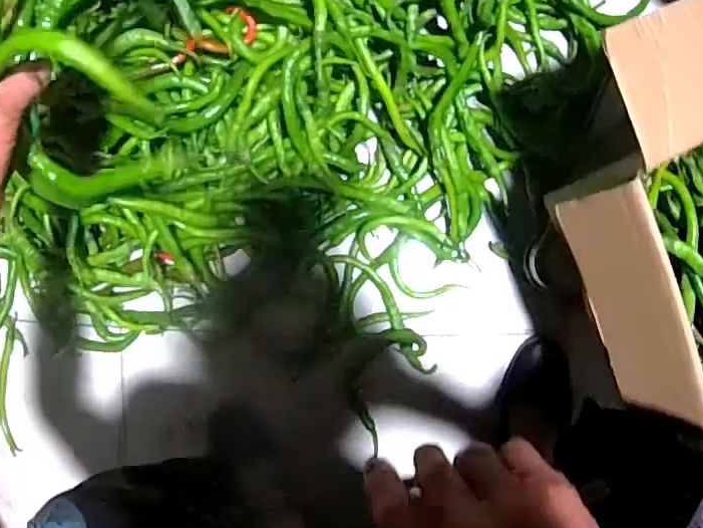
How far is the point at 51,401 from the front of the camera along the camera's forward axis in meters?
0.733

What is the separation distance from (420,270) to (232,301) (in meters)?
0.221

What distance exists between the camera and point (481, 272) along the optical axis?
0.738 metres

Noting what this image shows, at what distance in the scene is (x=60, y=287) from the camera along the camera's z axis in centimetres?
66.4

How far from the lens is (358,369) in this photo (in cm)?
71.2

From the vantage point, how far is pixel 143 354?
735 millimetres

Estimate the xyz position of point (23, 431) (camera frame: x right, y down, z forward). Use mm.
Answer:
(-434, 234, 727)

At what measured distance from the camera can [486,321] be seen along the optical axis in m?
0.742

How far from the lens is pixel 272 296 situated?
68.4cm

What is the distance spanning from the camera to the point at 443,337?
28.58 inches

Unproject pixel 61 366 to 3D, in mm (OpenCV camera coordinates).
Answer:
(-371, 138, 731)

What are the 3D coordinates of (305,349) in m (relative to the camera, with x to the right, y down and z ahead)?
(-0.052, 0.096, 0.696)

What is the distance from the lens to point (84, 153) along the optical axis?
587 millimetres
